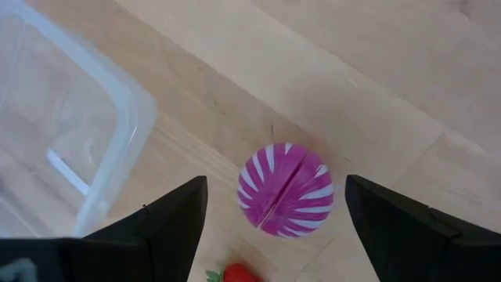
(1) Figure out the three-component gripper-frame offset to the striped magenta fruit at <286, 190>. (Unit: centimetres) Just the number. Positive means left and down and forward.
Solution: [-0.7, 1.4, 1.9]
